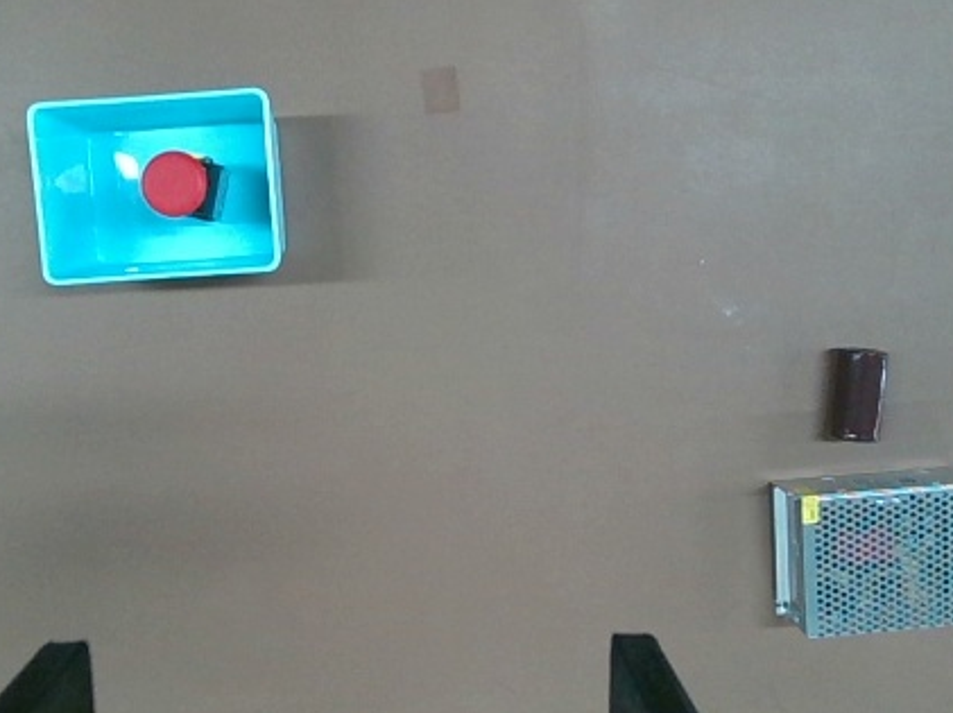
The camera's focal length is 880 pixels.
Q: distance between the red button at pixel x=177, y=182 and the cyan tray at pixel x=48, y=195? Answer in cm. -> 8.4 centimeters
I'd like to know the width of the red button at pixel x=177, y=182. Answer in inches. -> 1.6 inches
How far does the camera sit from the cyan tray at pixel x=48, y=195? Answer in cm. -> 52.6 centimeters
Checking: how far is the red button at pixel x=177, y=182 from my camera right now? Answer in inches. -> 20.1 inches
